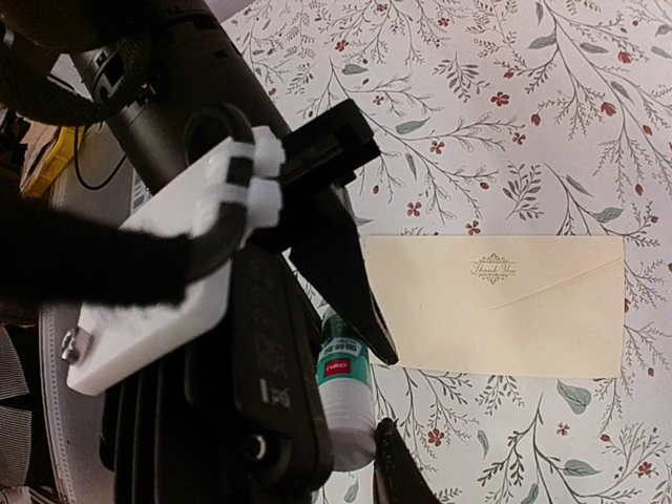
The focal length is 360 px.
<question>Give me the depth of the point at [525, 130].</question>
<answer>27.4 cm.</answer>
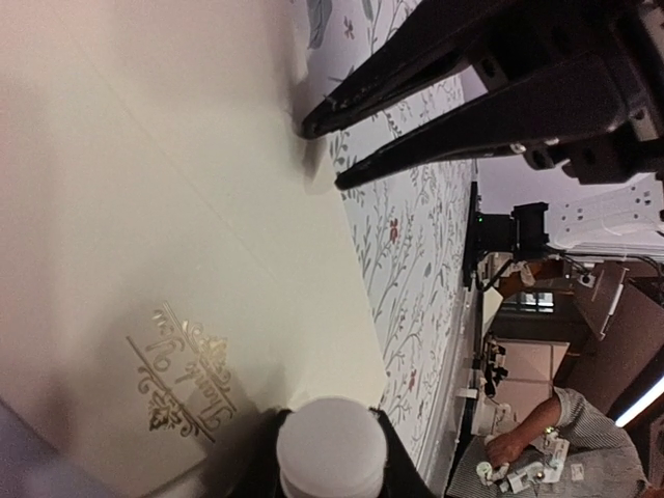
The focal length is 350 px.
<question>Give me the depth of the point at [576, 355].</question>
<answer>335.8 cm.</answer>
